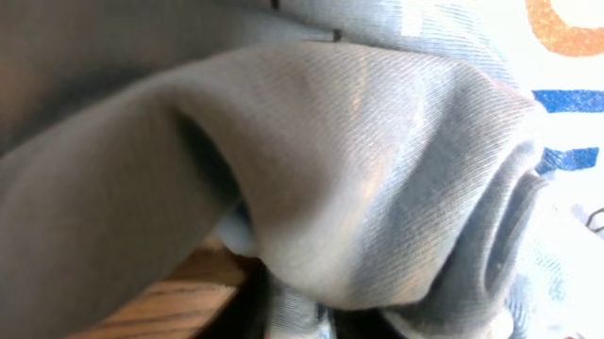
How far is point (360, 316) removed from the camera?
0.216 ft

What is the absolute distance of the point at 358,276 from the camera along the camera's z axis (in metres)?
0.075

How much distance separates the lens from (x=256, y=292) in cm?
7.7

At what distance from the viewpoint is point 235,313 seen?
6.3 centimetres

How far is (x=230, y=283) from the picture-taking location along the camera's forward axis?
0.091 m

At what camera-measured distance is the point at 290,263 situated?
7.2cm

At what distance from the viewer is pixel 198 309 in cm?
9.3

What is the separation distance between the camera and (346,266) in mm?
76

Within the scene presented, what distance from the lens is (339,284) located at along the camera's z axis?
76mm
